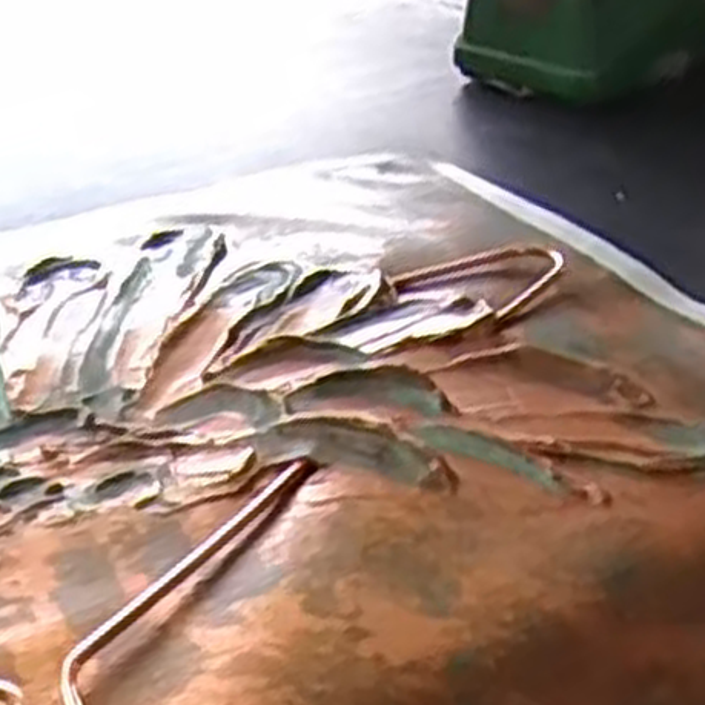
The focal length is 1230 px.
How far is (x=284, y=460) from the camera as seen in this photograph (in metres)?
0.277

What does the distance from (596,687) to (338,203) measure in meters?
0.218

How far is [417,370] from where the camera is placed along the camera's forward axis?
0.300 meters

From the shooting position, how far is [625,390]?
0.301 metres

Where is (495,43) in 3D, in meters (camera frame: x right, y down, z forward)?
(0.065, -0.140, 0.552)

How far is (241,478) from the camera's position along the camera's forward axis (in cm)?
27.3

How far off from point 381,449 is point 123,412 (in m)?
0.065

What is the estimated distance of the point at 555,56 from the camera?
53.3cm

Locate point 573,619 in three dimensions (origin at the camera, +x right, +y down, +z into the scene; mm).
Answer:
(43, 52, 236)

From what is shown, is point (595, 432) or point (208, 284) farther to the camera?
point (208, 284)

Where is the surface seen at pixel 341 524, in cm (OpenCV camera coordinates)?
(-0.2, 3.6, 25.7)

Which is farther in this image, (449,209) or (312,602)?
(449,209)

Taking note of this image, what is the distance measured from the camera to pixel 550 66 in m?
0.535

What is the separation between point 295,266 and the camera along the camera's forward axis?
0.361 metres

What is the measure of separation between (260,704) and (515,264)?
18.3 cm

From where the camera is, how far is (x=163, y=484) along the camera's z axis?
273 mm

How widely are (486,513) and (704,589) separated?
0.156 feet

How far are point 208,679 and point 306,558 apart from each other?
3.5cm

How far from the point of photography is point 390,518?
0.848ft

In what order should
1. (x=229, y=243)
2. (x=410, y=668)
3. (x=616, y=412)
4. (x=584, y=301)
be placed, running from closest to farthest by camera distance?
(x=410, y=668) < (x=616, y=412) < (x=584, y=301) < (x=229, y=243)

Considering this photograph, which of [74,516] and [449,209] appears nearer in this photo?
[74,516]

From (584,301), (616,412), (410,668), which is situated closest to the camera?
(410,668)

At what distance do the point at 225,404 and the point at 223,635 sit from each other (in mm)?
77
